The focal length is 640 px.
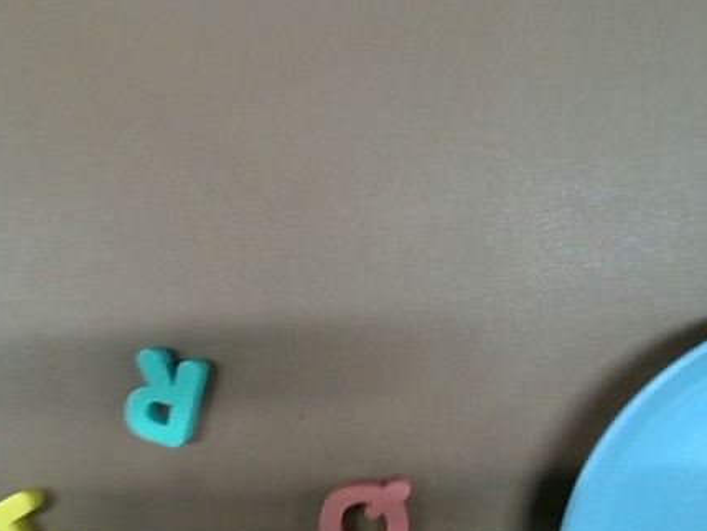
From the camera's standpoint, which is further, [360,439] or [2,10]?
[2,10]

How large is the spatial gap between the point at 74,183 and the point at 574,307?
7.70 inches

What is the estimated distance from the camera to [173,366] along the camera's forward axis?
0.795 ft

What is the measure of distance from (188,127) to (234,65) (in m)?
0.029

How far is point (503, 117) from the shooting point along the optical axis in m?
0.237

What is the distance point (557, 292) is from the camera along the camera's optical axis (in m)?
0.232

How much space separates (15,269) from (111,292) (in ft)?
0.136

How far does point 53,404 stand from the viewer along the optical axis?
0.246 m

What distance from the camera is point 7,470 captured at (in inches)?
9.69

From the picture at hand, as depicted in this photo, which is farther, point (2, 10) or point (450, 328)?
point (2, 10)

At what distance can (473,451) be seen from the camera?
23.1 cm

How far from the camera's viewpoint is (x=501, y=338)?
0.764 feet

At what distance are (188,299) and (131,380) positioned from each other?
1.56 inches

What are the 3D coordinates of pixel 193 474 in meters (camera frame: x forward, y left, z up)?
(0.240, 0.062, -0.081)

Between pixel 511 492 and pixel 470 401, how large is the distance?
3.6 centimetres

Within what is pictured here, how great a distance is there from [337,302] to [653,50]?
0.470 feet

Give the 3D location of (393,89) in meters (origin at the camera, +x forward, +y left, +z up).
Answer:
(0.241, -0.014, 0.064)

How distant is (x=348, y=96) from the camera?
9.54 inches

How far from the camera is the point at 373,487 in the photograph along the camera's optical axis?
229 mm

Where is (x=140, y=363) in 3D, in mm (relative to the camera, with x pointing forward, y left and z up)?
(237, 81, -37)
